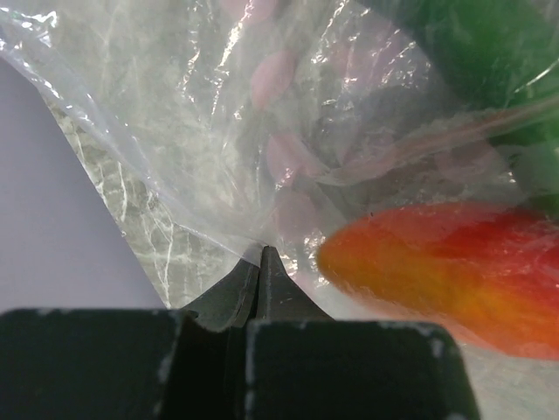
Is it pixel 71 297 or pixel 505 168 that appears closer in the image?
pixel 505 168

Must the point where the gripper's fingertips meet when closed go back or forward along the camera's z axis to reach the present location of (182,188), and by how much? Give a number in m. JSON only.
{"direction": "forward", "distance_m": 0.042}

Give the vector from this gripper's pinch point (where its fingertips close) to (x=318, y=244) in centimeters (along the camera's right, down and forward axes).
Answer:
(2.8, 0.0, 3.9)

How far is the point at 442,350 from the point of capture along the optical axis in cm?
3.2

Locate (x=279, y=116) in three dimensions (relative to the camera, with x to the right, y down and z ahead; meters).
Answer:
(0.001, -0.043, 0.154)

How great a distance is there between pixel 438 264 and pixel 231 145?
106 mm

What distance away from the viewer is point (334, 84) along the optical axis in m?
0.14

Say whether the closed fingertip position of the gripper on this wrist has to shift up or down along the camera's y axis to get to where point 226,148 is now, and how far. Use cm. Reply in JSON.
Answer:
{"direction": "up", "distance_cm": 4.9}

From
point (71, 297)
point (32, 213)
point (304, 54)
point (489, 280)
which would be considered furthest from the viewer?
point (71, 297)

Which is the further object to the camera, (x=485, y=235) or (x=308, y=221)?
(x=308, y=221)

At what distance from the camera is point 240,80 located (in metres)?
0.15

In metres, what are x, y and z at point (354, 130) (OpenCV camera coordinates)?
(0.033, -0.036, 0.150)

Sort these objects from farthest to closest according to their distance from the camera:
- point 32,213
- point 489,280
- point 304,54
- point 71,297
point 71,297, point 32,213, point 304,54, point 489,280

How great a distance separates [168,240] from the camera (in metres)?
0.22

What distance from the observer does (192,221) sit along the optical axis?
204 mm

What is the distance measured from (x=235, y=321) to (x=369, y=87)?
11.1 centimetres

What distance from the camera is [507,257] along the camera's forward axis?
111 mm

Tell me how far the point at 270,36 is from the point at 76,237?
0.19 m

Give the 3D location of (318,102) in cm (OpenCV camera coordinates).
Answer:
(1.7, -4.7, 14.6)

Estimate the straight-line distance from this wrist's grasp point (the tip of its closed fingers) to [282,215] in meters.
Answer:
0.04

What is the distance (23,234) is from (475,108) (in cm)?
25.1

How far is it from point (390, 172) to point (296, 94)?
55 millimetres

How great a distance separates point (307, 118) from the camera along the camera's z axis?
15.1 centimetres

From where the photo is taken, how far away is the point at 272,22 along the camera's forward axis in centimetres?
13.2

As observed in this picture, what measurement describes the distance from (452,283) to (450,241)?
1.5cm

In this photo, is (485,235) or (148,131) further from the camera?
(148,131)

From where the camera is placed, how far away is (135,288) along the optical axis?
0.868ft
